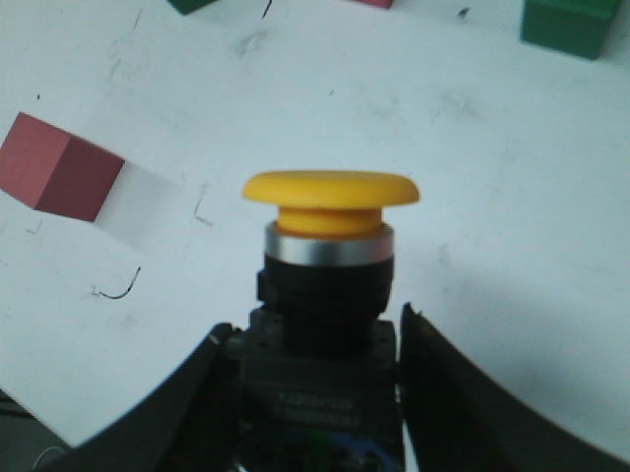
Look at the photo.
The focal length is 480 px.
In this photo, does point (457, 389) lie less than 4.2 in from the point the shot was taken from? Yep
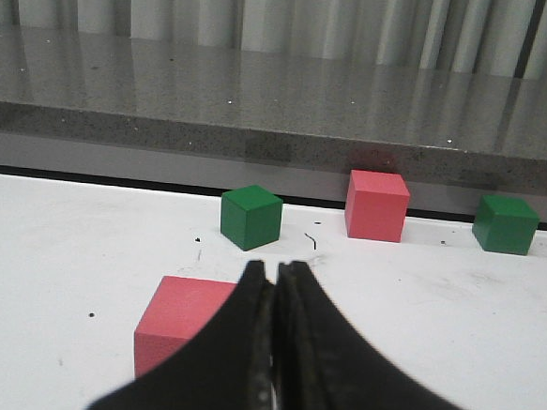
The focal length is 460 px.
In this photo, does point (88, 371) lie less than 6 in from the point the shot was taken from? Nope
